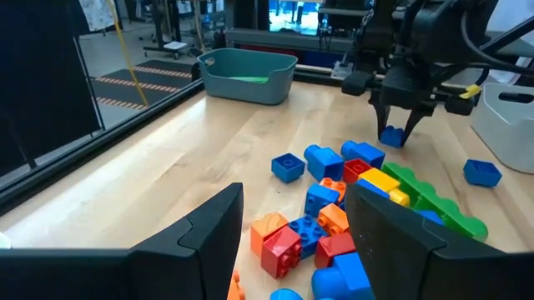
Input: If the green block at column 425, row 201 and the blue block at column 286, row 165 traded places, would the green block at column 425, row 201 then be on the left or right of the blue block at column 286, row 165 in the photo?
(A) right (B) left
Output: B
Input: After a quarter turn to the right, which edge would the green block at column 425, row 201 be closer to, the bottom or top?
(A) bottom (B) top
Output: A
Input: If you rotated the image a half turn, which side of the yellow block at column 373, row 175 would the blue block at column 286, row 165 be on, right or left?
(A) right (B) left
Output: A
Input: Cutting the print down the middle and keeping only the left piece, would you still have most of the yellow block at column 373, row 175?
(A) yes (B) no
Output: B
